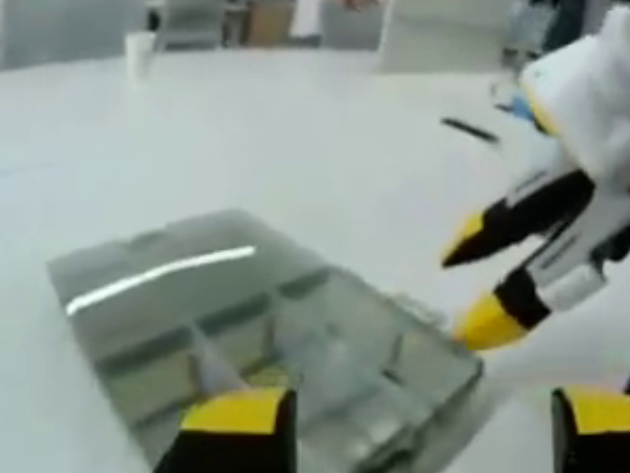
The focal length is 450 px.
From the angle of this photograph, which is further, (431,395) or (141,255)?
(141,255)

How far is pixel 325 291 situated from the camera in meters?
0.289

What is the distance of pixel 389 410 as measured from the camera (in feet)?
0.637

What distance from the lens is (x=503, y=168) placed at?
61.4 cm

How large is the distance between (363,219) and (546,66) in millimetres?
265

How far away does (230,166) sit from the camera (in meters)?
0.513

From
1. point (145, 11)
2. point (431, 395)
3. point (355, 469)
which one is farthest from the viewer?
point (145, 11)

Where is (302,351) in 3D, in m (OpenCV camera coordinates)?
(-0.009, 0.065, 0.253)

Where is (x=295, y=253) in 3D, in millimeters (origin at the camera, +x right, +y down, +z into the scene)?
(-14, 12, 320)

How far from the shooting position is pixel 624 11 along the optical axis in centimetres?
14.5

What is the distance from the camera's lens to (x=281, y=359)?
10.74 inches

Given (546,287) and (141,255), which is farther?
(141,255)

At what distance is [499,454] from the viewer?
0.713 ft

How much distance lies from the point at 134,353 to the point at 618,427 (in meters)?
0.207

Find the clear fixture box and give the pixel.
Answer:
[274,342]

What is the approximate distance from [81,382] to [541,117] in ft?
0.962

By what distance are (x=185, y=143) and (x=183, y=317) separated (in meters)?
0.349

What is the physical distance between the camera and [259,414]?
10.2 cm
